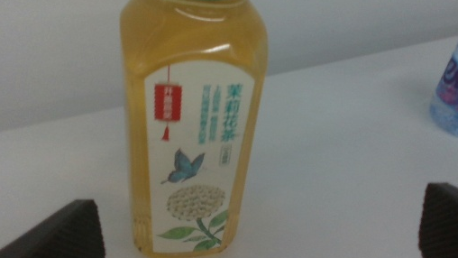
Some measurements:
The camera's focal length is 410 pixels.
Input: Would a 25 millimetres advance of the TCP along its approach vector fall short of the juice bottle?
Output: yes
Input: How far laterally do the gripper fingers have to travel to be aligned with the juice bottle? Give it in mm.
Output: Just about 25 millimetres to the left.
